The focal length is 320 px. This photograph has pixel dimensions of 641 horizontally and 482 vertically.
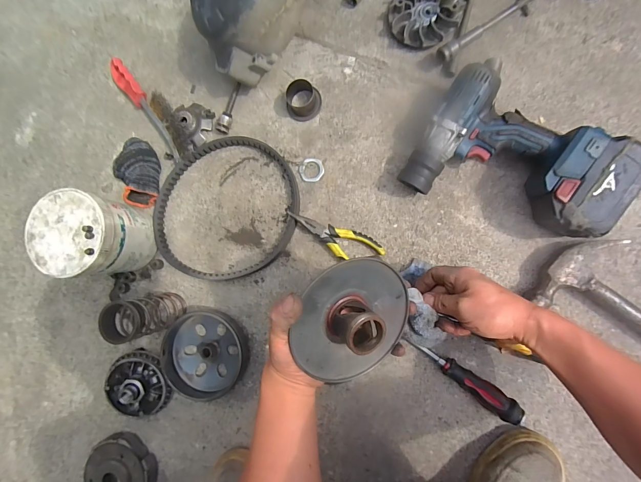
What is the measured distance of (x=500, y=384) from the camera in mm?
455

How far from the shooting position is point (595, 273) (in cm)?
44.4

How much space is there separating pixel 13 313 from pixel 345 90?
691 millimetres

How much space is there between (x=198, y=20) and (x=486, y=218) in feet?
1.624

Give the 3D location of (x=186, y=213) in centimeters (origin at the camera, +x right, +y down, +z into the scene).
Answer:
(-22.8, -4.7, 54.2)

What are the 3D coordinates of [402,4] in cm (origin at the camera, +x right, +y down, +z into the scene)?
(12.4, -35.8, 48.3)

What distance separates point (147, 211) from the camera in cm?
54.4

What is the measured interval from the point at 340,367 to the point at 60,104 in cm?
67.4

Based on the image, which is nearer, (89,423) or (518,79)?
(518,79)

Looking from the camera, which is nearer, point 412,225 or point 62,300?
point 412,225

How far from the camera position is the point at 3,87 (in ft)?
1.982

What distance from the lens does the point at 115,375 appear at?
50.5 centimetres

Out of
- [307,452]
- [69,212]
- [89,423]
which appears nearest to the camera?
[307,452]

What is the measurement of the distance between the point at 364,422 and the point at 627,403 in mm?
312

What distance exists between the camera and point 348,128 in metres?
0.512

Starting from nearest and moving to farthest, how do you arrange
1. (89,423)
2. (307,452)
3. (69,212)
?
(307,452) → (69,212) → (89,423)

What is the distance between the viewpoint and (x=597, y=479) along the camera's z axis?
1.413ft

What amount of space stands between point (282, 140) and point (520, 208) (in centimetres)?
37.9

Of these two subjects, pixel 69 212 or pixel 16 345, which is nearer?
pixel 69 212

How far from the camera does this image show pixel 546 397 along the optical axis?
444 mm

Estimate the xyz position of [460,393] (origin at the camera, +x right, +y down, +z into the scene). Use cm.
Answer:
(20.3, 22.1, 46.3)

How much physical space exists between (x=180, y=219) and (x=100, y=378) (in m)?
0.301

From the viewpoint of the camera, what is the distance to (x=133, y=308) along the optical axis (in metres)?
0.425
